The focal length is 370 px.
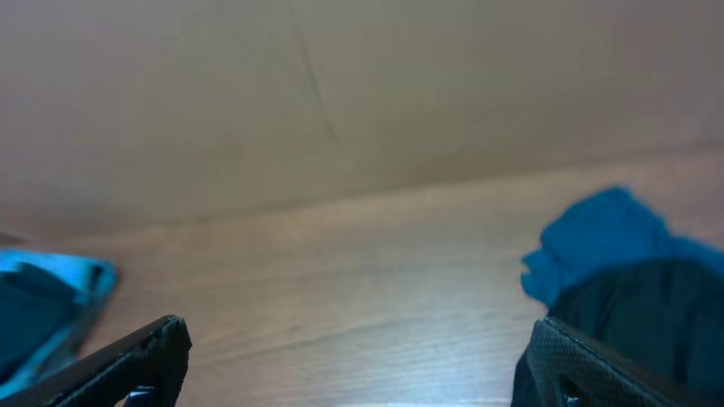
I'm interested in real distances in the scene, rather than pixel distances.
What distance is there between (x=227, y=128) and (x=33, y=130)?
320mm

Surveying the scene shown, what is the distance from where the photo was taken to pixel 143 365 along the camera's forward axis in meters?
0.076

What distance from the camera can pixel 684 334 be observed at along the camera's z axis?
0.437 m

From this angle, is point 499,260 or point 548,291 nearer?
point 548,291

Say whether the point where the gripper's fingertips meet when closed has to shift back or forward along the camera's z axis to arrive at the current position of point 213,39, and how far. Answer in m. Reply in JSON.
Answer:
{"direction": "forward", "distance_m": 0.382}

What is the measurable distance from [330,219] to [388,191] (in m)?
0.127

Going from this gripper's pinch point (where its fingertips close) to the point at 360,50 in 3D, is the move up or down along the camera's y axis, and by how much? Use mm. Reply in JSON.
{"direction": "up", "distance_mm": 240}

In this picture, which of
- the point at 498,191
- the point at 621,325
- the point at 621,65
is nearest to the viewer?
the point at 621,325

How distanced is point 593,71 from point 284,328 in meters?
0.621

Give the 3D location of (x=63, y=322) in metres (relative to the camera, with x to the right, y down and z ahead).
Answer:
(-0.519, 0.213, 0.640)

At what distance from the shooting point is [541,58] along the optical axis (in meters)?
0.506

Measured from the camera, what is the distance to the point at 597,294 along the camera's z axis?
493 mm

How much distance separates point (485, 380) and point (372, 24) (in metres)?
0.505

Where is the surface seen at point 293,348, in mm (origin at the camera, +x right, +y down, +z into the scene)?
(-106, 240, 598)

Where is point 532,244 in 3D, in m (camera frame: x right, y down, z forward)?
(0.286, 0.071, 0.604)

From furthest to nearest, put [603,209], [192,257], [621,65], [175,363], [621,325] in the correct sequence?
1. [192,257]
2. [603,209]
3. [621,65]
4. [621,325]
5. [175,363]

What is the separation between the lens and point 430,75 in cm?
52.7

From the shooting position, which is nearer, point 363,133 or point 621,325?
point 621,325

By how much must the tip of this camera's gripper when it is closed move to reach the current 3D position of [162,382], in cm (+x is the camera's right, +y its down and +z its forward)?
(-4.5, 0.7, -1.1)

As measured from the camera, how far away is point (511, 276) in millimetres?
583

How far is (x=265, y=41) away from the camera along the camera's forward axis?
0.481 metres

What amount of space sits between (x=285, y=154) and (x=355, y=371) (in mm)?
377

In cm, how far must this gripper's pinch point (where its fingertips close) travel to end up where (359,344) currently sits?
52.0

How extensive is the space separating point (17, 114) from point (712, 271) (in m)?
1.026

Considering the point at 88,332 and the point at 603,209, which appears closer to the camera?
the point at 603,209

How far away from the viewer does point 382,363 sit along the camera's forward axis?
1.819 feet

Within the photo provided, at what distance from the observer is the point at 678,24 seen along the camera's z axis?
469 mm
